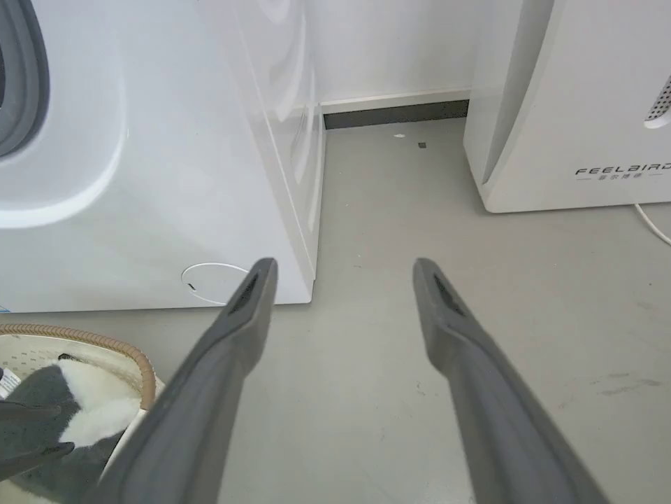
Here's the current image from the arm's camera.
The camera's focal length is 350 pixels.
Give the 3D distance separating point x=526, y=261 and point x=179, y=353.
(A) 27.6 cm (B) 56.8 cm
=> (B)
At what distance from the camera does point x=198, y=207 appear?
(A) 16.7 cm (B) 36.5 cm
=> (B)
Distance of point x=356, y=197 from the lens?
(A) 14.9 cm (B) 32.4 cm (C) 153.4 cm (D) 70.6 cm
=> (D)
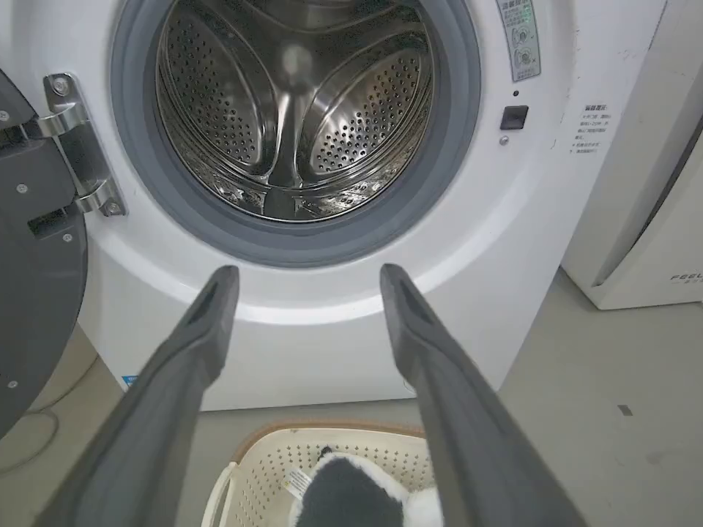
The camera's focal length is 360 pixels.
Give the 3D distance separating point x=136, y=244 and point x=79, y=238.
(A) 14.0 cm (B) 7.7 cm (C) 25.5 cm
=> (B)
At what distance from the camera does point x=79, y=238 appear?
(A) 6.6 cm (B) 14.5 cm (C) 31.6 cm
=> (C)
Distance of point x=504, y=118 from the lens?
(A) 35.6 cm (B) 25.1 cm (C) 50.4 cm
=> (A)
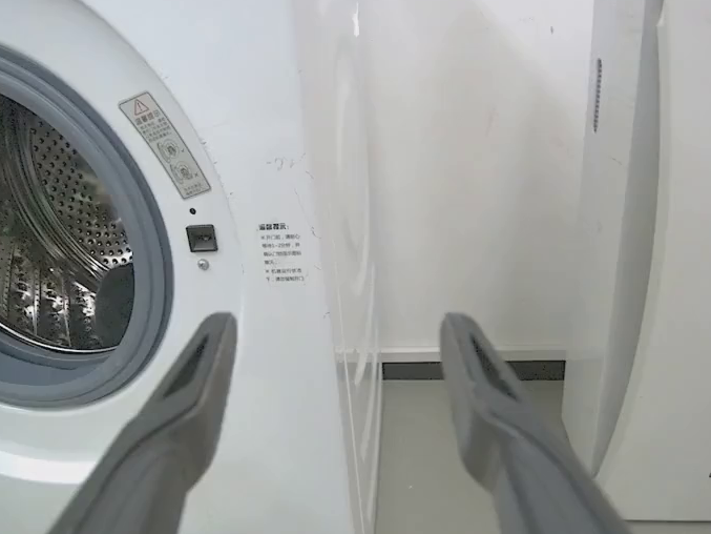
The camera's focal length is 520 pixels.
Give the 3D distance separating point x=648, y=230 and point x=380, y=147.
(A) 44.0 cm (B) 182.1 cm (C) 370.2 cm (D) 89.5 cm
=> (A)
At what distance from the camera does point x=380, y=147 appear?
(A) 86.9 cm (B) 51.4 cm (C) 30.4 cm
=> (A)
Distance of point x=653, y=37 from the lens?
(A) 48.7 cm (B) 28.1 cm (C) 84.5 cm
=> (A)
